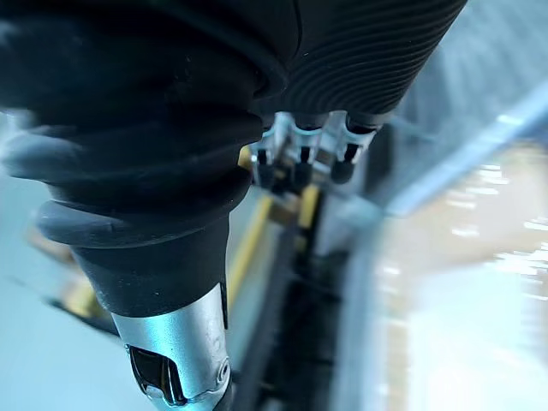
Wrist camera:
Taking depth into account, the spot at pixel (144, 379) and the spot at pixel (204, 49) are 0.093 m apart.
The depth of the spot at pixel (144, 379) is 0.081 m.
Straight-line distance, the spot at pixel (381, 106) to the spot at pixel (151, 287): 0.104 m.
For the spot at pixel (151, 287) versus the spot at pixel (381, 106), the deeper object is the spot at pixel (381, 106).
